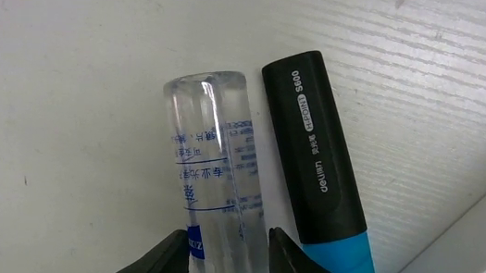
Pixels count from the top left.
Input: If I want a cropped picture showing the blue splash label @ x=195, y=241 without the blue pen @ x=330, y=223, should I cut from the right or left side?
A: right B: left
Output: A
Input: If x-coordinates increased from the right edge toward the left edge, would the blue pen @ x=330, y=223 have a higher x-coordinate than the blue splash label @ x=195, y=241?
A: yes B: no
Output: B
